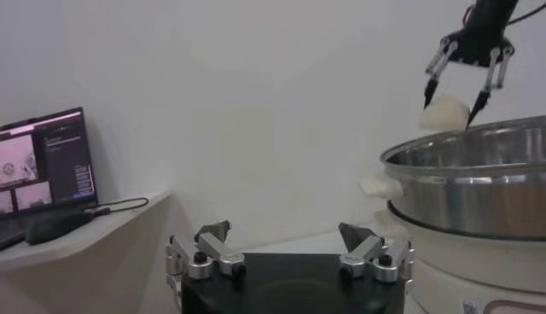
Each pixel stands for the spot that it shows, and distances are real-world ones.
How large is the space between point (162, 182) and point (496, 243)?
0.697m

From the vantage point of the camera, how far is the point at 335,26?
0.665 meters

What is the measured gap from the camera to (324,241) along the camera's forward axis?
68.2 centimetres

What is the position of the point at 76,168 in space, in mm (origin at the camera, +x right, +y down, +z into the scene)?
(-519, 27, 729)

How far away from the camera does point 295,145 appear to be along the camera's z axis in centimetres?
70.8

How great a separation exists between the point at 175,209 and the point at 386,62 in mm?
649

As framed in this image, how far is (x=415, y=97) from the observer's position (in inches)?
26.41

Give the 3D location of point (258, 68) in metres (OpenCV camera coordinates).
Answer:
(-0.040, -0.220, 0.692)

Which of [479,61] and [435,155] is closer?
[479,61]

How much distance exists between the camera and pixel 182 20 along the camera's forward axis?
0.694 meters

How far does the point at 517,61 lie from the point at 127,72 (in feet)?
3.094

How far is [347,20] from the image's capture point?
0.661 metres

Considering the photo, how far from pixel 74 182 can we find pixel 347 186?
2.330ft

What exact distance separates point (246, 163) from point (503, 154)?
519 mm

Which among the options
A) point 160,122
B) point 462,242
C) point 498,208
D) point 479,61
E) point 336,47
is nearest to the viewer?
point 498,208

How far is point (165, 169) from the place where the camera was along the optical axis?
0.737 meters

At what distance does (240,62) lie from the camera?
69.4 cm

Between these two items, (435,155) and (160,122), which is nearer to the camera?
(435,155)

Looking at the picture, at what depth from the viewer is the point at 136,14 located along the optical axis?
2.304ft

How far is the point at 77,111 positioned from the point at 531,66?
3.649 ft

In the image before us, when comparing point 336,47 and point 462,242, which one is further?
point 336,47

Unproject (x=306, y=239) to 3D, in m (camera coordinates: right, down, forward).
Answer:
(0.082, 0.206, 0.713)

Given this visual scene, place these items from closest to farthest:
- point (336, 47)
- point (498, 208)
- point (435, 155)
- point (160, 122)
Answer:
point (498, 208) → point (435, 155) → point (336, 47) → point (160, 122)
